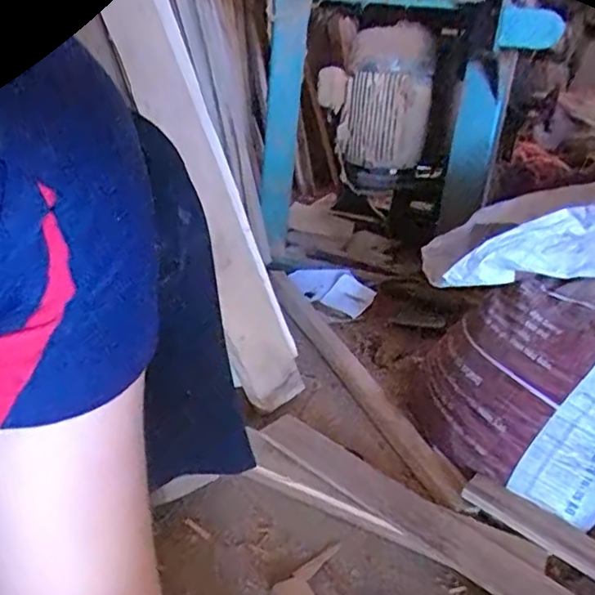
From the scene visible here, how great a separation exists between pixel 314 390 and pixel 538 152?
52.90 inches

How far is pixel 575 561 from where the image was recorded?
686mm

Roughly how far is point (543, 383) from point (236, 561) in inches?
17.06

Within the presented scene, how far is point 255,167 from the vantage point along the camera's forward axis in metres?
1.51

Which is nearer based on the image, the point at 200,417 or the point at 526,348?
the point at 200,417

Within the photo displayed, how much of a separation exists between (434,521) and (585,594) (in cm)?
17.4

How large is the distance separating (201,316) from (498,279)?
506mm

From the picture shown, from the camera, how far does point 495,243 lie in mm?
779

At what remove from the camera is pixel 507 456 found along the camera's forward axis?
767 millimetres

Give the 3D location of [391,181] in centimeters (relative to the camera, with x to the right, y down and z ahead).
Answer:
(27.6, -34.4, 176.0)

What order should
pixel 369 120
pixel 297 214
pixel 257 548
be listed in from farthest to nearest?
1. pixel 297 214
2. pixel 369 120
3. pixel 257 548

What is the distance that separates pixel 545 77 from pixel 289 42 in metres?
0.78

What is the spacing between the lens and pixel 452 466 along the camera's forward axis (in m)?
0.84

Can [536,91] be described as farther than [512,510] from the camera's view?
Yes

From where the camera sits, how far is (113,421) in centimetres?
24.5

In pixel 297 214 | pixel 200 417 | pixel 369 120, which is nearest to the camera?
pixel 200 417

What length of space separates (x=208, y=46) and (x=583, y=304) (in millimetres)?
1182

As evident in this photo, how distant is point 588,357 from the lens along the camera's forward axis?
0.72m

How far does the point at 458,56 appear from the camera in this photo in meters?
1.29

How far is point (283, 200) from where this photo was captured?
1450 mm

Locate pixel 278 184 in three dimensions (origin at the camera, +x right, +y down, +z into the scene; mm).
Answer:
(-47, -276, 1453)

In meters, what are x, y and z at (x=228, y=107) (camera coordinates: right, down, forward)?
(-0.180, -0.496, 1.558)
